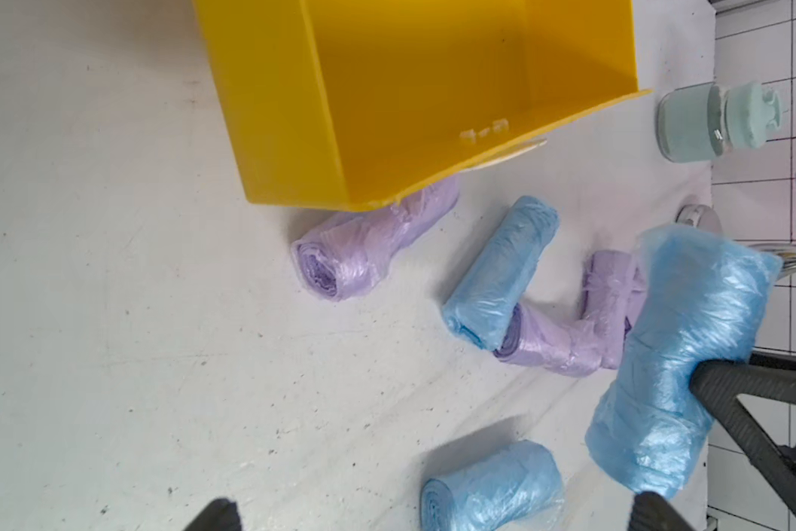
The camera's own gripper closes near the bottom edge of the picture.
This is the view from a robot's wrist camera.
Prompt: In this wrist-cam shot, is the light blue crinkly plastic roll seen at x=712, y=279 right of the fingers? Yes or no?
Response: Yes

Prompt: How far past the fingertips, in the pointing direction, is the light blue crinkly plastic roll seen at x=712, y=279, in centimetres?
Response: 11.9 centimetres more.

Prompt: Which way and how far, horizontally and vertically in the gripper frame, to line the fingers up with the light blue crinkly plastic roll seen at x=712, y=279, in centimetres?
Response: Move the gripper 12.2 centimetres to the right and 2.7 centimetres down.

